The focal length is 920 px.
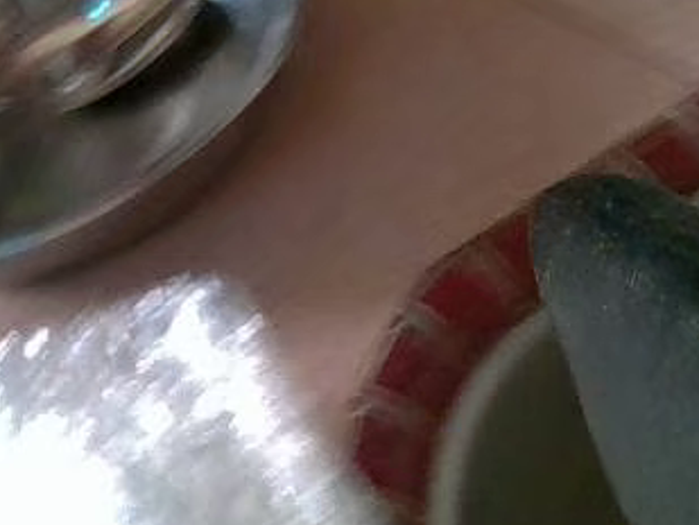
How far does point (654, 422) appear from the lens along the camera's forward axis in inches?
3.27

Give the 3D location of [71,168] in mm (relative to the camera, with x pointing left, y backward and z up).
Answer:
(88, -277, 29)

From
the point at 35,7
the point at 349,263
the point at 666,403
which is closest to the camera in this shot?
the point at 666,403

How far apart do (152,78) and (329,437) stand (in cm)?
15.8

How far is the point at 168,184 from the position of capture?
0.750ft

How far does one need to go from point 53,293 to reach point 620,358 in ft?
0.586

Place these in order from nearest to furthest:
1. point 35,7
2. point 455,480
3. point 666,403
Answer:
point 666,403
point 455,480
point 35,7

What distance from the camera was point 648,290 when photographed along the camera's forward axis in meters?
0.081

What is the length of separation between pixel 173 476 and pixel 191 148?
0.093 meters

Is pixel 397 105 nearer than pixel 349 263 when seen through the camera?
No

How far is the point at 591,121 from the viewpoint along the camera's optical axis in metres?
0.231

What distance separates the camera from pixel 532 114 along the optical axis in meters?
0.238

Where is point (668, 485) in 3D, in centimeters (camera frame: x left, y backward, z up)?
(-2.6, -8.1, -1.8)

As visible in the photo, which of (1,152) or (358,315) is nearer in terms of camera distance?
(358,315)

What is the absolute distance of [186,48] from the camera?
29.2cm

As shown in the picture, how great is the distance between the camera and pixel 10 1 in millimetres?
310

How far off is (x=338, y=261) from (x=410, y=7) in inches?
4.06

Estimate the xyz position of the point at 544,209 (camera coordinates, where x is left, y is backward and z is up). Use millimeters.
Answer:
(-21, -103, 6)

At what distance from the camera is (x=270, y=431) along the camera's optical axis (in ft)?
0.539

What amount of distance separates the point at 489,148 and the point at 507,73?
2.9 centimetres

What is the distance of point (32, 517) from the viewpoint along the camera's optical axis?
0.165 metres

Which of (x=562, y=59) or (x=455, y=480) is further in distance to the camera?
(x=562, y=59)

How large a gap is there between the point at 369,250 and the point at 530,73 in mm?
70
